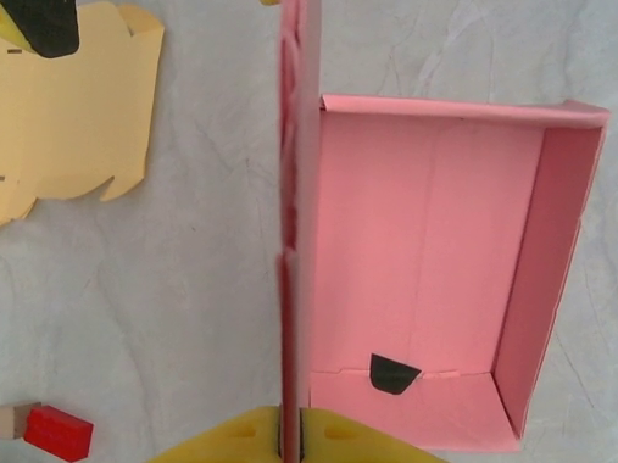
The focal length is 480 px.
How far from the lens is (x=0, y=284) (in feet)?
1.633

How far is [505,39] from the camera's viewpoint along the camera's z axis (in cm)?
33.8

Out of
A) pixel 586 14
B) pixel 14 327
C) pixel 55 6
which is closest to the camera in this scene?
pixel 55 6

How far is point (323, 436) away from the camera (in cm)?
7.6

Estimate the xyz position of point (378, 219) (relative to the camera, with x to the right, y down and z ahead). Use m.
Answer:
(0.031, -0.005, 0.216)

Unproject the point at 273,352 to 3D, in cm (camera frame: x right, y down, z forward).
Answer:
(-2.8, 9.5, 37.0)

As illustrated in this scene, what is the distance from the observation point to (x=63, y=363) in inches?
17.68

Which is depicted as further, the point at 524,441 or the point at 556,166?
the point at 524,441

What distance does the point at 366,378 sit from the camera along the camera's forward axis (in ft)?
0.799

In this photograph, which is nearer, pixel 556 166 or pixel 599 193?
pixel 556 166

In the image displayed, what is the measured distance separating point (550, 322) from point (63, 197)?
41.6 cm

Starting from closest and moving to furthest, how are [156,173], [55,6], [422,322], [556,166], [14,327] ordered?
[55,6], [556,166], [422,322], [156,173], [14,327]

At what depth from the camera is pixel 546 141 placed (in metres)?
0.200

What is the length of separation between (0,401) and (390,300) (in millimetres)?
460

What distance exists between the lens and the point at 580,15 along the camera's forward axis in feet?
1.059

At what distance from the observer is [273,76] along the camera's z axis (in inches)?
15.93

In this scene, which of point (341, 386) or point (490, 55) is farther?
point (490, 55)

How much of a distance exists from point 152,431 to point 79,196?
240mm

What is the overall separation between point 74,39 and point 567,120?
0.527ft

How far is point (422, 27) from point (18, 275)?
1.493ft

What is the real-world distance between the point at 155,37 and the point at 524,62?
32.4cm

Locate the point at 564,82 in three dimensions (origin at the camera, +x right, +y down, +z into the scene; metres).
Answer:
(0.166, -0.096, 0.320)

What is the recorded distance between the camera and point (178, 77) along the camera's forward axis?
0.443 m
